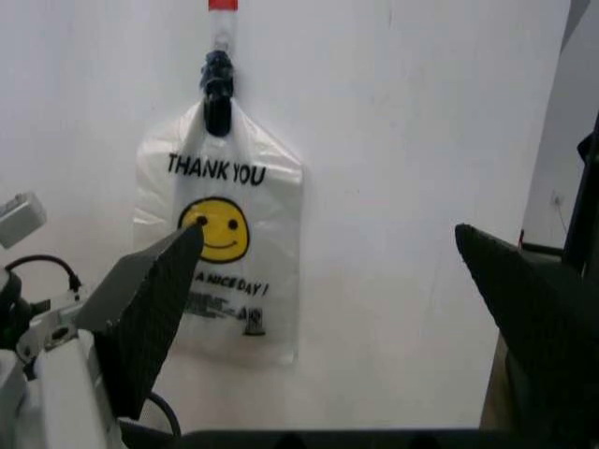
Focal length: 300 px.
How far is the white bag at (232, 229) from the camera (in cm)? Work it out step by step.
Real size ≈ 29.8 cm
Edge pixels: (133, 227), (299, 232)
Apparent size = sqrt((299 - 133)^2 + (232 - 227)^2) = 166 px
Depth = focal length * real size / apparent size = 300 * 29.8 / 166 = 53.9 cm
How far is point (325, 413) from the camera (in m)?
0.587
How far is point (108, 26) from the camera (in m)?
0.521
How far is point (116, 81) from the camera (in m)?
0.535
